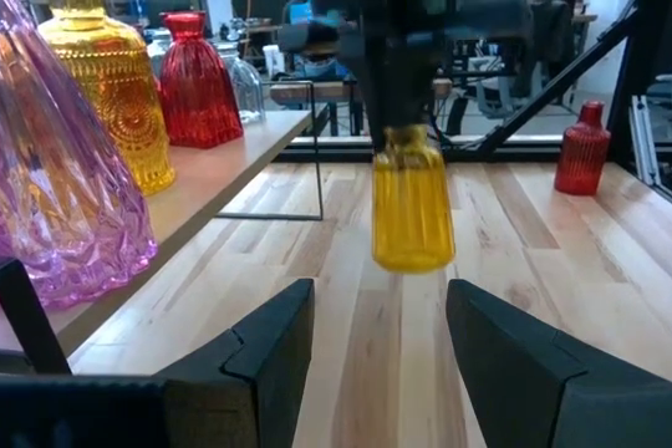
Question: What's the minimum gripper opening that fits around the hanging vase seen at (412, 207), in cm?
Answer: 5.9 centimeters

Question: How big is the hanging vase seen at (412, 207) along its longest side, in cm?
Answer: 11.2 centimeters

Question: How far is the red fluted vase seen at (198, 85) from where the picture was taken, in cm?
Answer: 34.7 centimeters

Question: Depth to the pink vase seen at (36, 174), please. Measure in cm.
Answer: 14.3 centimeters

